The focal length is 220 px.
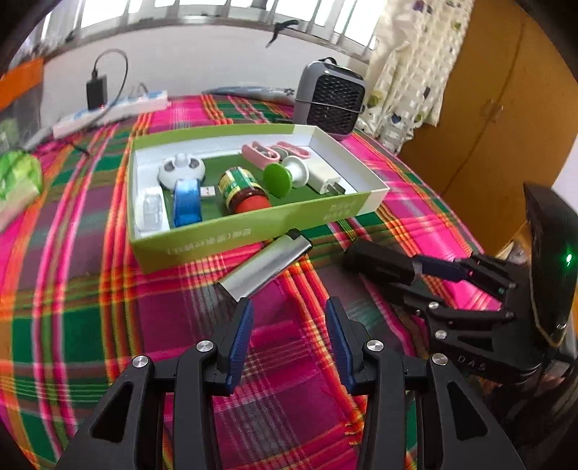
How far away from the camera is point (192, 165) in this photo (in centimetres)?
18.5

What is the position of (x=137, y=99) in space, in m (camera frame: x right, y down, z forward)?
(-0.285, -0.276, 0.279)

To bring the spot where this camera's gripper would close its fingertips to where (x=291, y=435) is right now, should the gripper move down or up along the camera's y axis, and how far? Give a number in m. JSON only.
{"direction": "down", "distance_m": 0.070}

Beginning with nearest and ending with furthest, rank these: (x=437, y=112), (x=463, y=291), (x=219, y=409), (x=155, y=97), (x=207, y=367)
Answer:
(x=207, y=367)
(x=219, y=409)
(x=463, y=291)
(x=155, y=97)
(x=437, y=112)

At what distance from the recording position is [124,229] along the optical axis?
0.469 feet

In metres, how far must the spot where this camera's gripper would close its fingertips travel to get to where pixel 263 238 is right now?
0.058

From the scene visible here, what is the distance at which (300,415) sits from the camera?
10.0cm

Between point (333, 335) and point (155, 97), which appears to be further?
point (155, 97)

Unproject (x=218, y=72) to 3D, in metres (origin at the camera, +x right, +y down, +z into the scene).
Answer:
(-0.197, -0.485, 0.462)

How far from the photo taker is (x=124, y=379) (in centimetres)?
5.0

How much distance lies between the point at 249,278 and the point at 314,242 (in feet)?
0.229

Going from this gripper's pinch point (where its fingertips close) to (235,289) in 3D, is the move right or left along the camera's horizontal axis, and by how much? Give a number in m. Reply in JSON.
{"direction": "left", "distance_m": 0.032}

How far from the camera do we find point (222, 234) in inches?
5.47

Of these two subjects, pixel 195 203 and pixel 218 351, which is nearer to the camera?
pixel 218 351

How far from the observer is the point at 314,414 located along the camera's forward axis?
0.331 ft

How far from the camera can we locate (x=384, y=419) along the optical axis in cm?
4.2

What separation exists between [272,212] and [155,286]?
93mm

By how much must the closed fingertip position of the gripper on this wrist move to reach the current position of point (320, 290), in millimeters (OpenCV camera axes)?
(24, -2, 27)

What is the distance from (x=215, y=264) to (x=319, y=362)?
0.312ft

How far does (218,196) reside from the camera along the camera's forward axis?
18.9 cm

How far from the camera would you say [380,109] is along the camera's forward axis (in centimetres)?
58.0

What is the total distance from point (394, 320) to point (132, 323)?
0.187 meters

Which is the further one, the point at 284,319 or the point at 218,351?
the point at 284,319

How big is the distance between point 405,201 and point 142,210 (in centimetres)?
31.1

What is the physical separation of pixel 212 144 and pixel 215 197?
86 millimetres

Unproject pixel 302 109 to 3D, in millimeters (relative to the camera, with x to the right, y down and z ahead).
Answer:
(21, -209, 295)

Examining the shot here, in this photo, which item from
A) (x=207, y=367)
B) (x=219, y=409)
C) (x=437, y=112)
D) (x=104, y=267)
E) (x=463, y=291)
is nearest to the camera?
(x=207, y=367)
